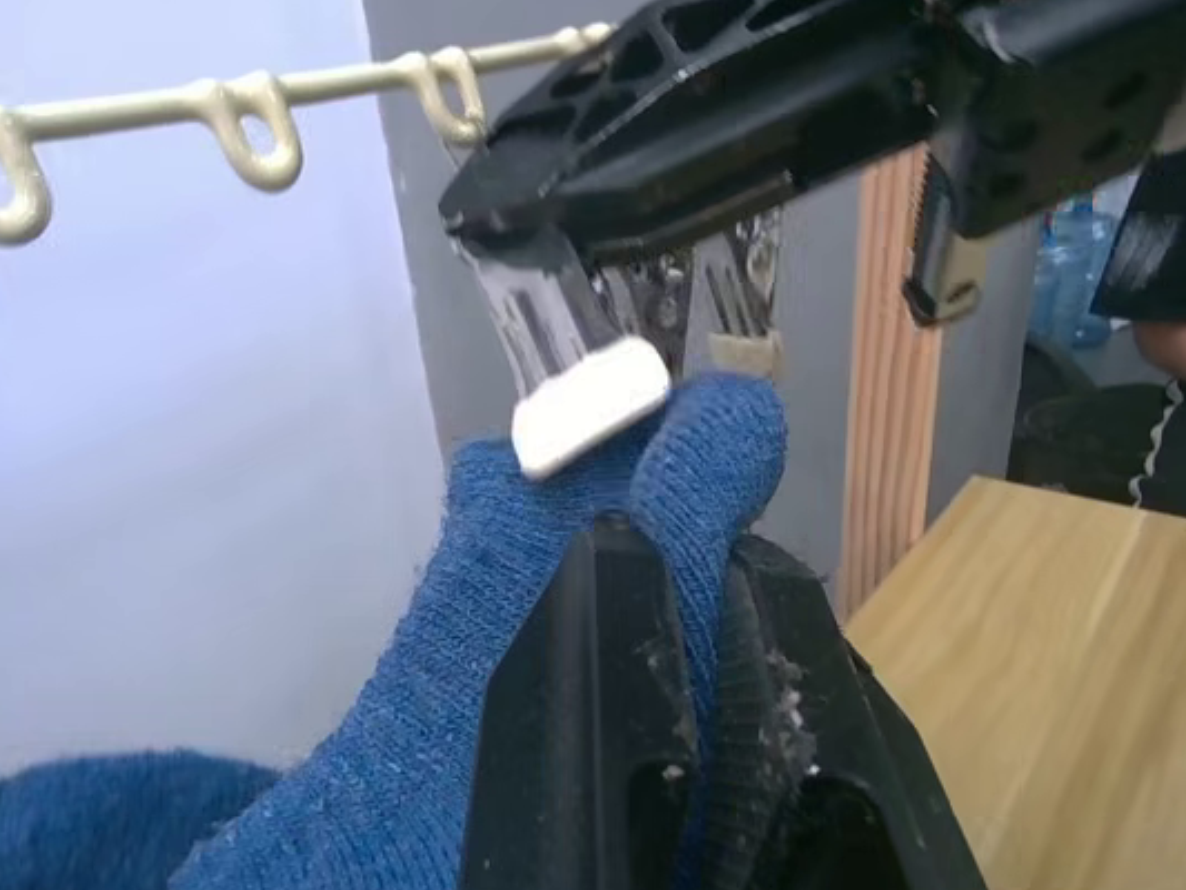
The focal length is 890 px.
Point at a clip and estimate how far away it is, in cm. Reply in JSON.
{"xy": [590, 399], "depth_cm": 11.9}
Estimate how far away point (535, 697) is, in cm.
7.1
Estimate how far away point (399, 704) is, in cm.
11.0
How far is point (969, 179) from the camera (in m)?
0.120
